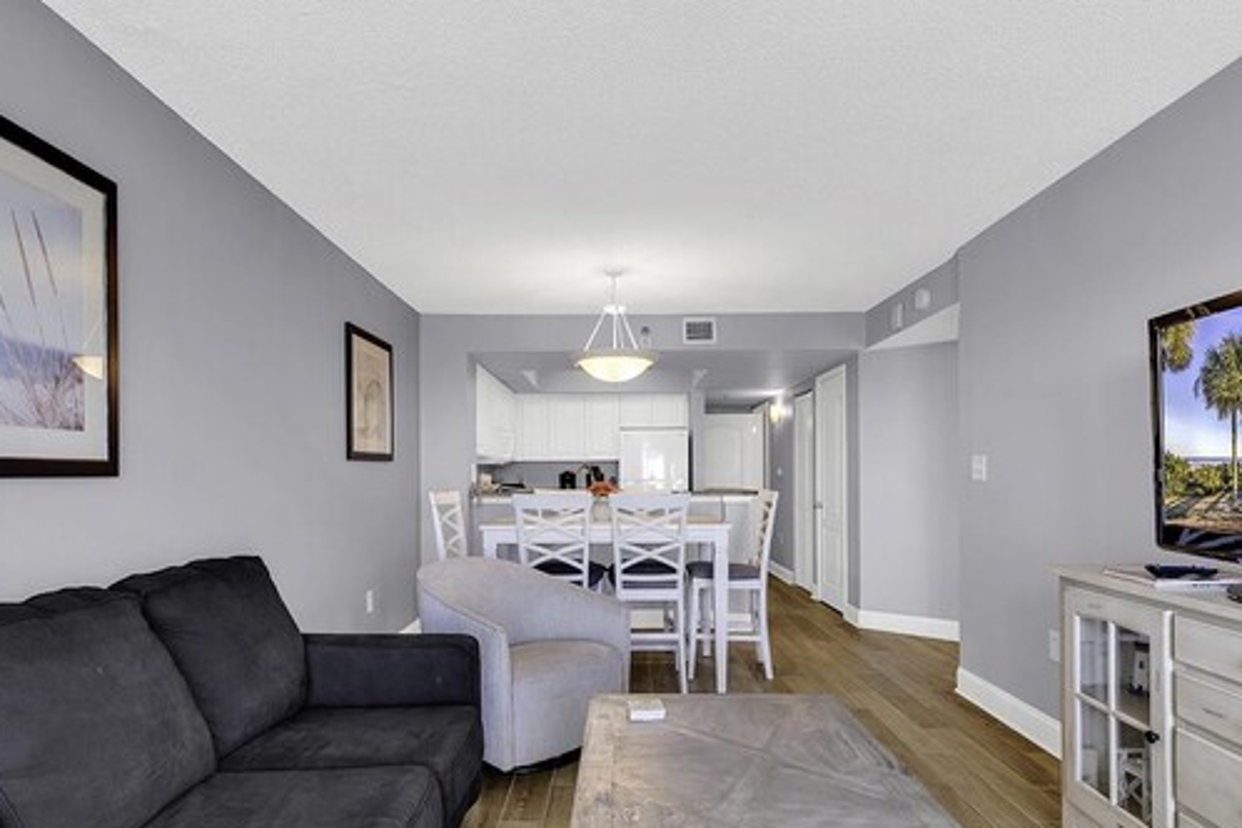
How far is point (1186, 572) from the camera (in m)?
2.084
